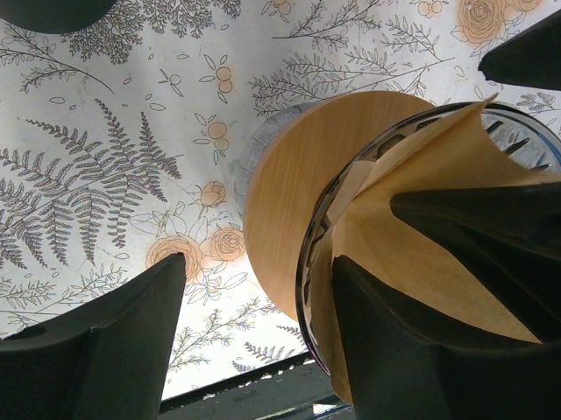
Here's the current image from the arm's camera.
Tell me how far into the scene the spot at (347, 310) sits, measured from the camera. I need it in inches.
Somewhere near 4.9in.

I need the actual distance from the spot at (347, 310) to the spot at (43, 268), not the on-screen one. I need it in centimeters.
~22.1cm

